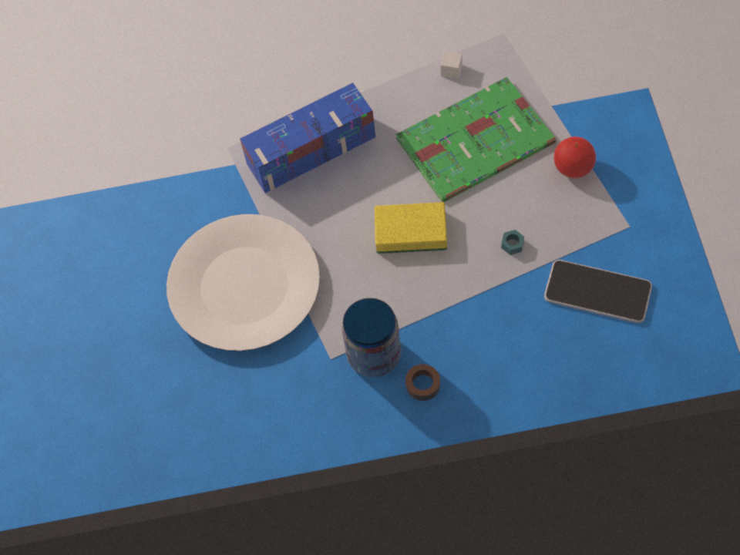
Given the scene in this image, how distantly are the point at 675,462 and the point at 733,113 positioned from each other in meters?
1.81

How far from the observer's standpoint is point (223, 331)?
1982 millimetres

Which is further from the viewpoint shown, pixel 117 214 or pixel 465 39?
pixel 465 39

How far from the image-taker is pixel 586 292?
197.6 centimetres

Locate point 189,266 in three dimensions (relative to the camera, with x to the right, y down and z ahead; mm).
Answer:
(-280, -17, 2038)

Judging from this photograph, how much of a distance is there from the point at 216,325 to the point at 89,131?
4.886ft

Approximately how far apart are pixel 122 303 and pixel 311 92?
1425 millimetres

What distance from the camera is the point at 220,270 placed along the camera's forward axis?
204.0cm

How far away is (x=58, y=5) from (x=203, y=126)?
58.7cm

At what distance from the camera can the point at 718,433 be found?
5.057ft

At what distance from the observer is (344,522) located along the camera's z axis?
5.201 ft

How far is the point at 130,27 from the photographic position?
11.415 ft

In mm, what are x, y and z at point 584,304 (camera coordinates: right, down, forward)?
(321, 41, 1966)

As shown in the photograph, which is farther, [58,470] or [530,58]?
[530,58]

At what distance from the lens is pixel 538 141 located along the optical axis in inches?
82.82

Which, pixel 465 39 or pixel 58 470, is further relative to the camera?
pixel 465 39

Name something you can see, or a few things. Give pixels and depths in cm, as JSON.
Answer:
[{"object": "book", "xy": [475, 139], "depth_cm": 211.4}, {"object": "box", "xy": [308, 137], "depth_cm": 205.9}]

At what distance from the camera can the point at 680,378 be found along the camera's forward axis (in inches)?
75.19
